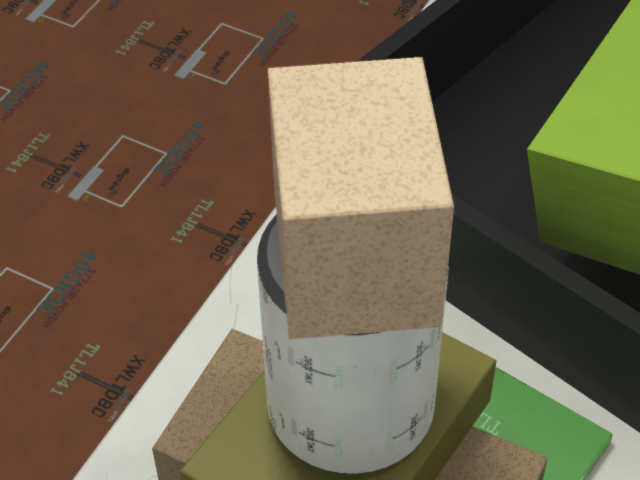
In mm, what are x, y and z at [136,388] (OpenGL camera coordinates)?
(-218, -176, -1587)

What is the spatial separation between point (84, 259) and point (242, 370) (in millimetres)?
1096

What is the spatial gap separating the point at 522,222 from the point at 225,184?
3.363ft

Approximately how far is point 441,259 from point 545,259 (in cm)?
24.7

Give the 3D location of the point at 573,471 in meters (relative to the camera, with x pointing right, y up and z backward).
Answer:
(0.130, -0.119, -0.685)

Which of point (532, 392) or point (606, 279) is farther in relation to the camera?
point (606, 279)

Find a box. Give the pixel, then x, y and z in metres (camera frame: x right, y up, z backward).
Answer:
[359,197], at (0.013, 0.014, -0.438)

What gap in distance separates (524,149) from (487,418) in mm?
207

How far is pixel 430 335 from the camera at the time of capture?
0.518 meters

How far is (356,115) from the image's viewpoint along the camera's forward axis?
0.463m

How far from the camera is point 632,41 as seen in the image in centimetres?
72.7

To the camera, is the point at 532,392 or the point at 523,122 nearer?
the point at 532,392

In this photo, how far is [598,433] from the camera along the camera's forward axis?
70.0cm

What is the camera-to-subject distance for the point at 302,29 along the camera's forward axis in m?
1.994

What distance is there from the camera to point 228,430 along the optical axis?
589mm

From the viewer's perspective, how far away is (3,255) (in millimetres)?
1720

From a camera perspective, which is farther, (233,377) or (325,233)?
(233,377)

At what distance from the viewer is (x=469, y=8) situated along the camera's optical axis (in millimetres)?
840
